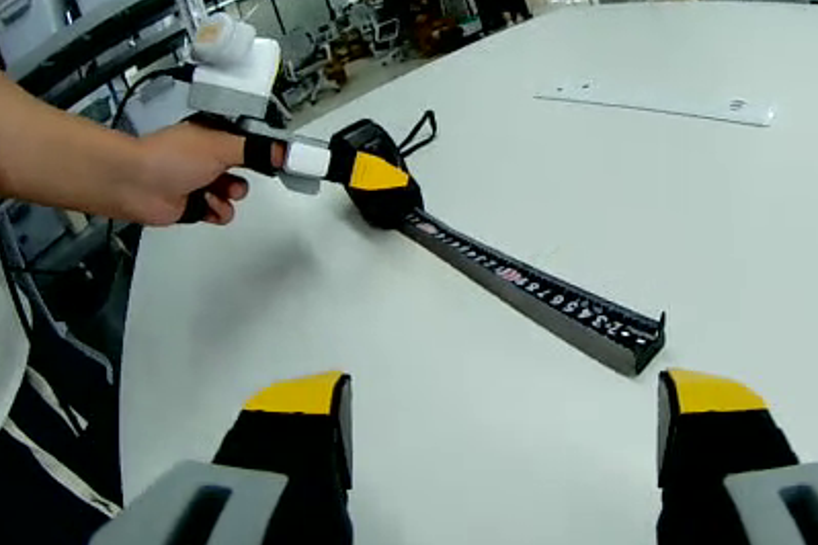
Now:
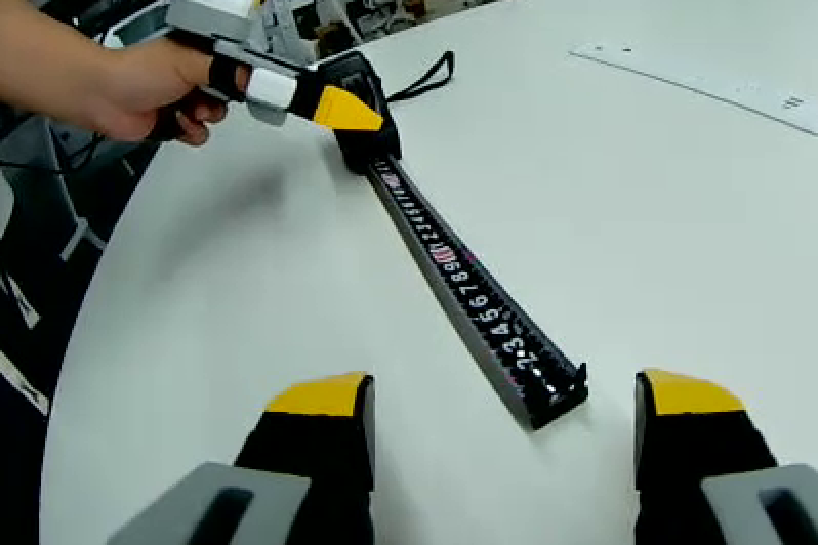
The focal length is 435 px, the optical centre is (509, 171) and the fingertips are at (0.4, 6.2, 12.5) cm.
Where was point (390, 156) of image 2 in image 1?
[416, 209]
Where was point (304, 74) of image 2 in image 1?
[331, 145]
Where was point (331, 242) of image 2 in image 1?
[389, 294]
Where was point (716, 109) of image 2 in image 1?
[674, 124]
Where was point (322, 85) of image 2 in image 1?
[353, 152]
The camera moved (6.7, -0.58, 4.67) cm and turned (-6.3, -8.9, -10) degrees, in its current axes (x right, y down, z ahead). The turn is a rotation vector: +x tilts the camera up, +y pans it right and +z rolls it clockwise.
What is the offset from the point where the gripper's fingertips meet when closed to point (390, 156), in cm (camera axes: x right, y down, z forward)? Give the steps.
Match in image 1: (416, 209)
Lens distortion: small
Without the rotation = (416, 209) rotated by (6.3, 8.9, 10) degrees = (484, 150)
Disparity in x = 484 - 390 = 94 px
Pixels from centre = 484 - 509 = -25 px
Depth = (focal length × move right - pixels from centre × move ahead) / disparity = (435 × 6.7 - (-25) × 4.67) / 94 = (2914.5 - (-116.75)) / 94 = 3031.25 / 94 = 32.2 cm
Right of the camera ≈ -9.0 cm
Down from the camera ≈ -1.1 cm
Offset = (right, down, depth) - fingertips = (-9.0, -1.1, 32.2) - (0.4, 6.2, 12.5) = (-9.4, -7.3, 19.7) cm
Is that point where the fingertips would close? no
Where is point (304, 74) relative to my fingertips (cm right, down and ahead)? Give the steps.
Match in image 1: (331, 145)
Lens distortion: too large to triangulate
Depth by eye ≈ 27.5 cm
Right of the camera ≈ -14.3 cm
Down from the camera ≈ -6.8 cm
Offset = (right, down, depth) - fingertips = (-14.3, -6.8, 27.5) - (0.4, 6.2, 12.5) = (-14.7, -13.0, 15.0) cm
Is that point where the fingertips would close? no
